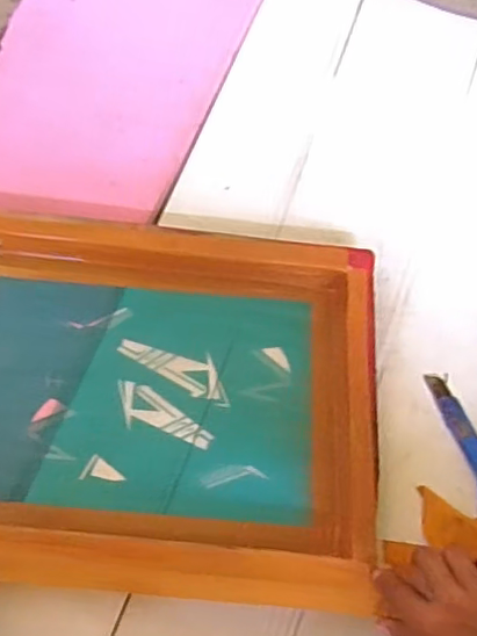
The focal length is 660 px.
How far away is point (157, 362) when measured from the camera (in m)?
0.691

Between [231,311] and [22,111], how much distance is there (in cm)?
34.6

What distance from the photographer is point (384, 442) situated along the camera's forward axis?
2.293 ft

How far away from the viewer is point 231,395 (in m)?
0.688

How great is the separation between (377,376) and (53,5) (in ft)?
1.940

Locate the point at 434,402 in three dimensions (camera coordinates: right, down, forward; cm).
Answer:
(19.8, 9.3, 71.4)

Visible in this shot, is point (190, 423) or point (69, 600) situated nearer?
point (69, 600)

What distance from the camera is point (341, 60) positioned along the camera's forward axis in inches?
34.89

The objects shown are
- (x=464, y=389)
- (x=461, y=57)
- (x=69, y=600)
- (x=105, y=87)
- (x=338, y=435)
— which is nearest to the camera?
(x=69, y=600)

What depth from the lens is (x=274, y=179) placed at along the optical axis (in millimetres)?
803

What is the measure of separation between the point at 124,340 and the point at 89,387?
0.063 m

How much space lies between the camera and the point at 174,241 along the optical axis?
727 millimetres

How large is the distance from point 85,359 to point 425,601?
0.390 meters

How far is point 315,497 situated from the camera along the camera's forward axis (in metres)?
0.640

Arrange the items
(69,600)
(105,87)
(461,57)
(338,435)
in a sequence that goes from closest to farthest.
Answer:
(69,600), (338,435), (105,87), (461,57)

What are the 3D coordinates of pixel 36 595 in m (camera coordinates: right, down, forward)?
(-0.187, 0.259, 0.568)

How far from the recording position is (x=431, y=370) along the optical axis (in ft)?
2.397

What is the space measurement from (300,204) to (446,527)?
38.2cm

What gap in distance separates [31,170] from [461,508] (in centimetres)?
59.0

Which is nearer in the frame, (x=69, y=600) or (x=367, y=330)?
(x=69, y=600)

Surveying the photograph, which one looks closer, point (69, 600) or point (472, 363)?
point (69, 600)

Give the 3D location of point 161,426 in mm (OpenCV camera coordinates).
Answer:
(-79, 113, 661)

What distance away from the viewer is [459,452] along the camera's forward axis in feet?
2.266
